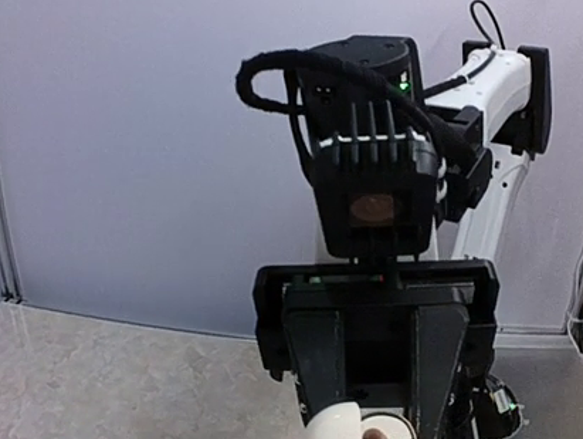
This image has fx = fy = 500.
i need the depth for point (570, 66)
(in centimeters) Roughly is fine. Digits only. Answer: 60
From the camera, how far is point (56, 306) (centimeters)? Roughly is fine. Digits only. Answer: 88
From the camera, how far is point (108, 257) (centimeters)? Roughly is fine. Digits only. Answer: 82
